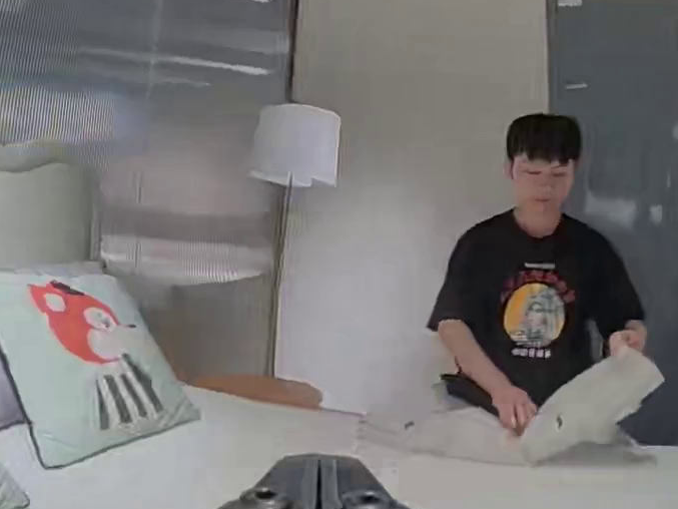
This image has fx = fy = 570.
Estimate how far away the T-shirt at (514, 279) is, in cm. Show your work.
Real span ≈ 42.0 cm
Endpoints: (459, 240), (588, 332)
Span in pixels = √((588 − 459)² + (332 − 240)²) = 158 px
Distance = focal length × real span / span in pixels = 570 × 42.0 / 158 = 151.5 cm
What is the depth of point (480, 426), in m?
1.064
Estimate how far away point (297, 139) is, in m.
2.230
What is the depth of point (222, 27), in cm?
242.4
